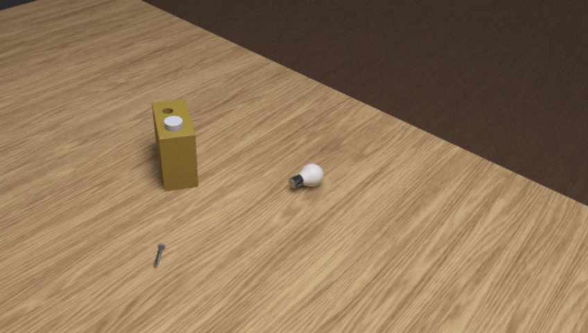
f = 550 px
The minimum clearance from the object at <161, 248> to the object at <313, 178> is 14.3 cm.
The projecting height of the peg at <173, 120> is 0.7 cm.
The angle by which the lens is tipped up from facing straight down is 52 deg.
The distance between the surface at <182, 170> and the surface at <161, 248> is 9.1 cm.
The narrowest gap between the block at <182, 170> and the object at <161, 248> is 7.7 cm.
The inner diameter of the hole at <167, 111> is 1.1 cm.
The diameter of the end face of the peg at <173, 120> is 1.7 cm.
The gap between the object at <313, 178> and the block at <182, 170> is 9.3 cm.
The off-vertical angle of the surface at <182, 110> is 90 deg.
